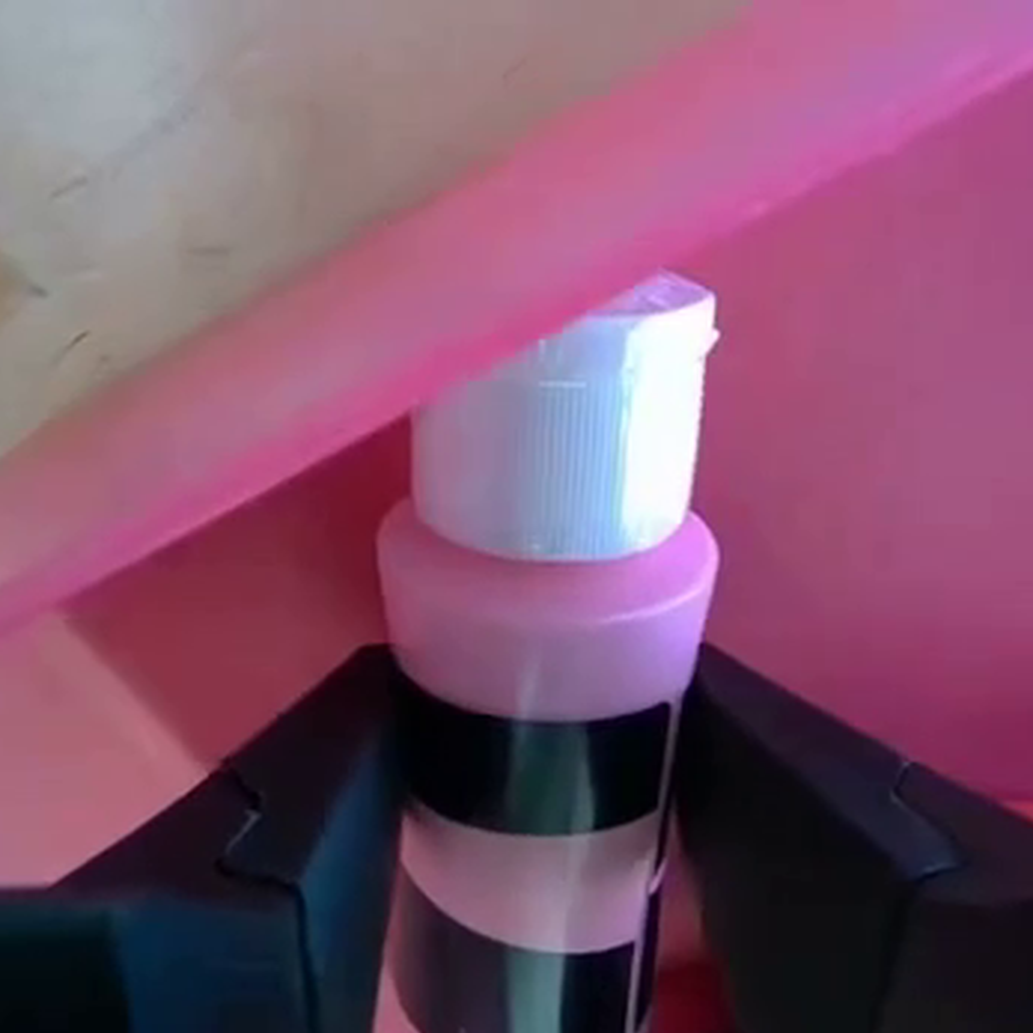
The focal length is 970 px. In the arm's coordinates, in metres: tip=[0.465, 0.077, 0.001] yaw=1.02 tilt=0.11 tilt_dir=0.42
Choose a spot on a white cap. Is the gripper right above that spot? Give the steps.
White cap: pixel (558, 445)
Where the gripper would land: (555, 695)
Offset right in the picture ≈ -0.004 m
Offset up in the picture ≈ 0.035 m
Picture right, in the arm's axes = (cos(yaw), sin(yaw)) = (cos(1.02), sin(1.02)) = (0.523, 0.852)
Picture up, in the arm's axes = (-sin(yaw), cos(yaw)) = (-0.852, 0.523)
Move = offset right × picture right + offset up × picture up = -0.004 × (0.523, 0.852) + 0.035 × (-0.852, 0.523) = (-0.032, 0.015) m
Target = tip + move = (0.465, 0.077) + (-0.032, 0.015) = (0.433, 0.092) m
Length of the move = √((-0.032)² + 0.015²) = 0.035 m
Lined up (within 0.02 m)? 0.035 ≥ 0.02, so no
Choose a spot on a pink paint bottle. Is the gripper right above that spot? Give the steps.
Pink paint bottle: pixel (549, 552)
Where the gripper would land: (555, 695)
Offset right in the picture ≈ -0.004 m
Offset up in the picture ≈ 0.026 m
Picture right, in the arm's axes = (cos(yaw), sin(yaw)) = (cos(1.02), sin(1.02)) = (0.523, 0.852)
Picture up, in the arm's axes = (-sin(yaw), cos(yaw)) = (-0.852, 0.523)
Move = offset right × picture right + offset up × picture up = -0.004 × (0.523, 0.852) + 0.026 × (-0.852, 0.523) = (-0.024, 0.010) m
Target = tip + move = (0.465, 0.077) + (-0.024, 0.010) = (0.441, 0.087) m
Length of the move = √((-0.024)² + 0.010²) = 0.026 m
Lined up (within 0.02 m)? 0.026 ≥ 0.02, so no
